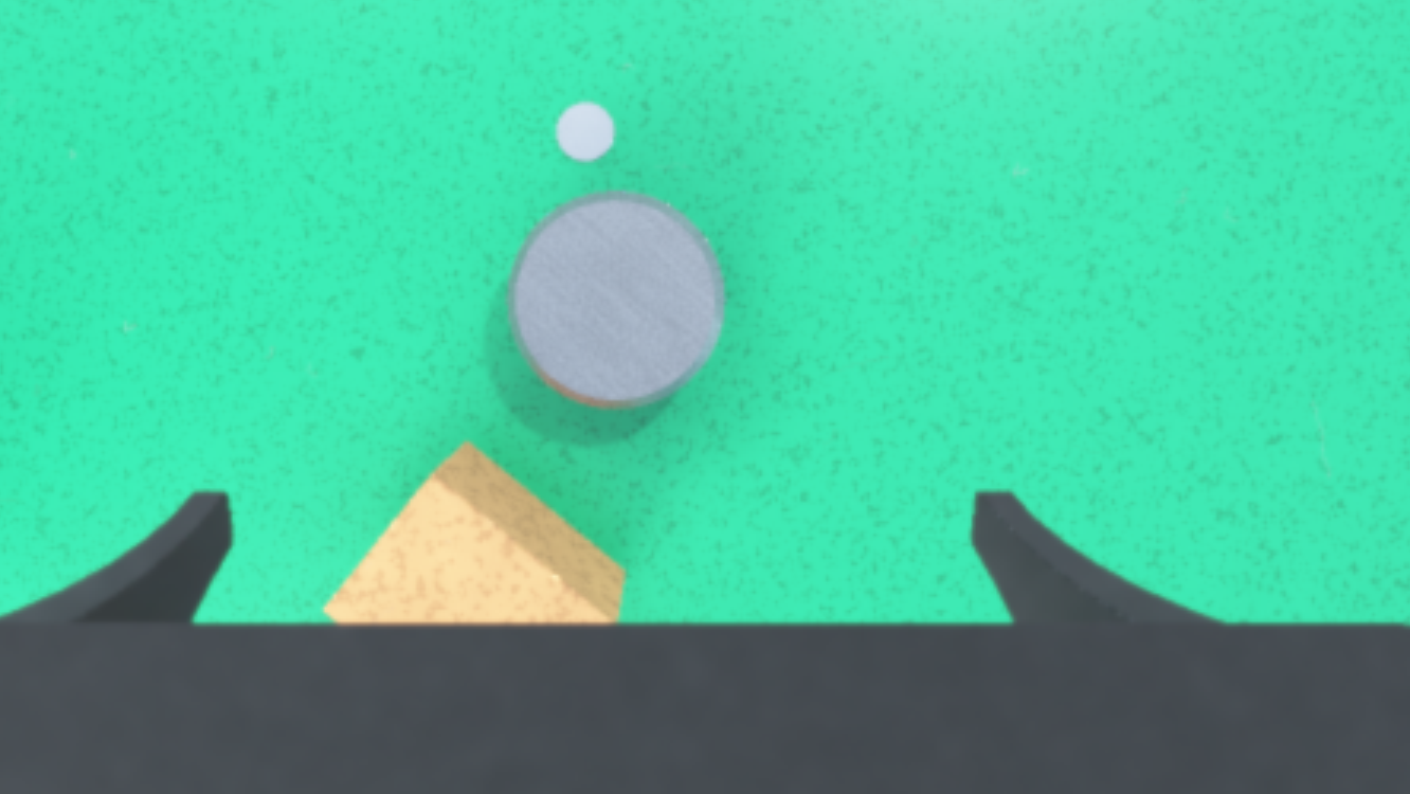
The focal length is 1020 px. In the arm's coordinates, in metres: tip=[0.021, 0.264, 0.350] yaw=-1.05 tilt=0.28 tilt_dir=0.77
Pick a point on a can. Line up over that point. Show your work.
Can: at (614, 300)
Spot straight below the gripper: (649, 333)
Offset right in the picture ~ -0.014 m
Offset up in the picture ~ 0.013 m
Picture right, in the arm's axes = (cos(yaw), sin(yaw)) = (cos(-1.05), sin(-1.05)) = (0.498, -0.867)
Picture up, in the arm's axes = (-sin(yaw), cos(yaw)) = (0.867, 0.498)
Move = offset right * picture right + offset up * picture up = -0.014 * (0.498, -0.867) + 0.013 * (0.867, 0.498) = (0.004, 0.019) m
Goal = tip + move = (0.021, 0.264) + (0.004, 0.019) = (0.025, 0.283) m
Distance to move = sqrt(0.004**2 + 0.019**2) = 0.019 m
Lined up before moving (within 0.02 m)? 0.019 < 0.02, so yes
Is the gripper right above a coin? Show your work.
Coin: at (585, 131)
Spot straight below the gripper: (649, 333)
Offset right in the picture ~ -0.027 m
Offset up in the picture ~ 0.081 m
Picture right, in the arm's axes = (cos(yaw), sin(yaw)) = (cos(-1.05), sin(-1.05)) = (0.498, -0.867)
Picture up, in the arm's axes = (-sin(yaw), cos(yaw)) = (0.867, 0.498)
Move = offset right * picture right + offset up * picture up = -0.027 * (0.498, -0.867) + 0.081 * (0.867, 0.498) = (0.057, 0.064) m
Goal = tip + move = (0.021, 0.264) + (0.057, 0.064) = (0.078, 0.328) m
Distance to move = sqrt(0.057**2 + 0.064**2) = 0.086 m
Lined up (within 0.02 m)? 0.086 >= 0.02, so no
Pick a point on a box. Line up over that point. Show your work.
Box: at (481, 557)
Spot straight below the gripper: (649, 333)
Offset right in the picture ~ -0.061 m
Offset up in the picture ~ -0.079 m
Picture right, in the arm's axes = (cos(yaw), sin(yaw)) = (cos(-1.05), sin(-1.05)) = (0.498, -0.867)
Picture up, in the arm's axes = (-sin(yaw), cos(yaw)) = (0.867, 0.498)
Move = offset right * picture right + offset up * picture up = -0.061 * (0.498, -0.867) + (-0.079) * (0.867, 0.498) = (-0.099, 0.014) m
Goal = tip + move = (0.021, 0.264) + (-0.099, 0.014) = (-0.078, 0.278) m
Distance to move = sqrt((-0.099)**2 + 0.014**2) = 0.100 m
Lined up before moving (within 0.02 m)? 0.100 >= 0.02, so no
